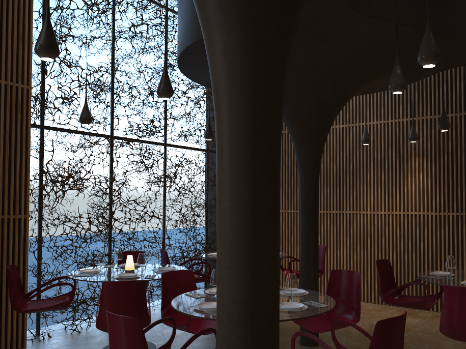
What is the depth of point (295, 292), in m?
4.958
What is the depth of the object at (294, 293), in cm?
497.2
